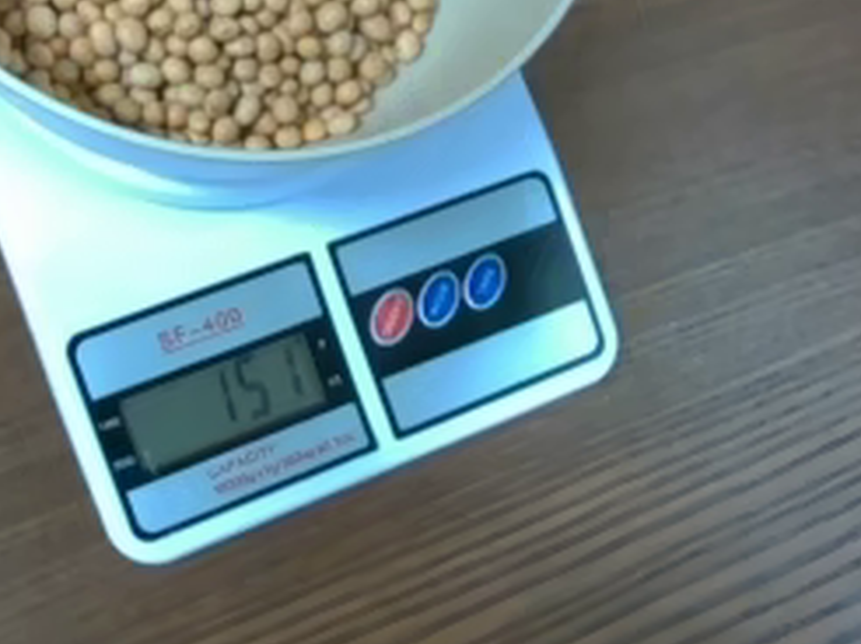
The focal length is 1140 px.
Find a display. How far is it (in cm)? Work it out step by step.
Position in the image: (250, 390)
Opposite edges: (131, 440), (313, 365)
Apparent size = sqrt((313 - 131)**2 + (440 - 365)**2) = 197 px
True size ~ 5.1 cm
Depth = focal length * true size / apparent size = 1140 * 5.1 / 197 = 29.5 cm
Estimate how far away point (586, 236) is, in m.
0.34
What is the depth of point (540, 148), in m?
0.32
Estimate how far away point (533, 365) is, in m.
0.32
